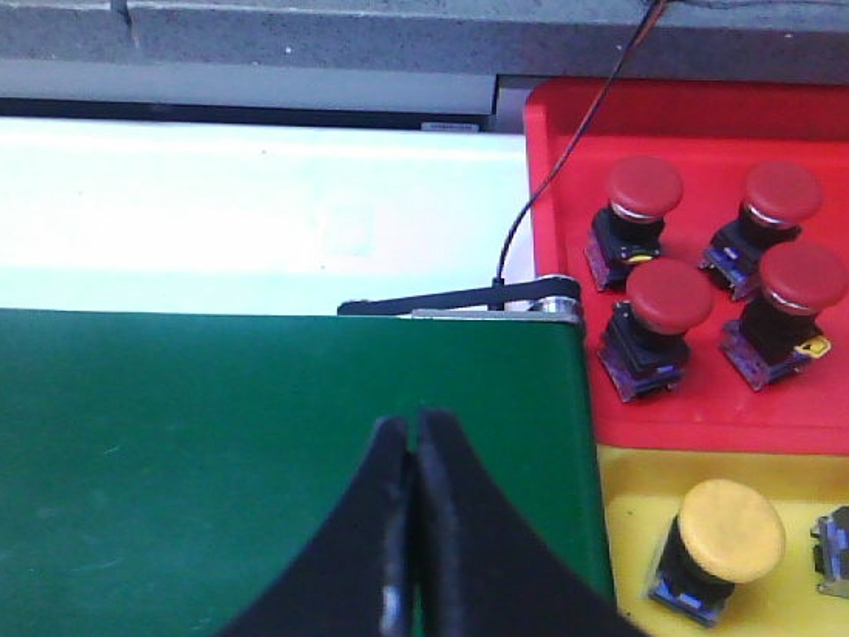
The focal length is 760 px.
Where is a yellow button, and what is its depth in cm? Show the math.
Location: (730, 527)
Edge pixels: (698, 563), (763, 498)
Span in pixels = sqrt((763 - 698)^2 + (563 - 498)^2) = 92 px
Actual span ≈ 3.5 cm
Distance = focal length * actual span / span in pixels = 760 * 3.5 / 92 = 28.9 cm
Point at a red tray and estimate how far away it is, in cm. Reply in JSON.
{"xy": [713, 130], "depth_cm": 50.1}
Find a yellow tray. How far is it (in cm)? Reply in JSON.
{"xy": [775, 616], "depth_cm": 33.2}
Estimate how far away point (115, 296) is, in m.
0.437
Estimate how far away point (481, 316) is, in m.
0.344
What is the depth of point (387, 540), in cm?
7.8
